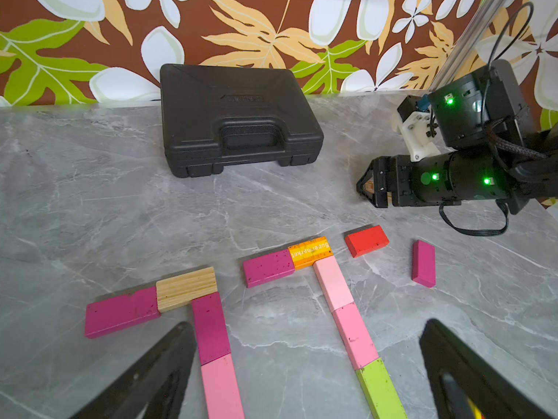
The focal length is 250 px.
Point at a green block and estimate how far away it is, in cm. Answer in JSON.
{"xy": [376, 383], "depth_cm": 26.3}
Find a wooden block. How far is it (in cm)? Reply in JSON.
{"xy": [188, 286], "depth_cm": 27.2}
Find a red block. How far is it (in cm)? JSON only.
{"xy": [366, 240], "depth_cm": 36.1}
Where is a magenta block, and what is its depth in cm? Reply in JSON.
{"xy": [119, 312], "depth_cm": 24.4}
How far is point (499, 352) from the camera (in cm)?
33.0
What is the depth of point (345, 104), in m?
0.576
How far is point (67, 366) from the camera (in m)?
0.225
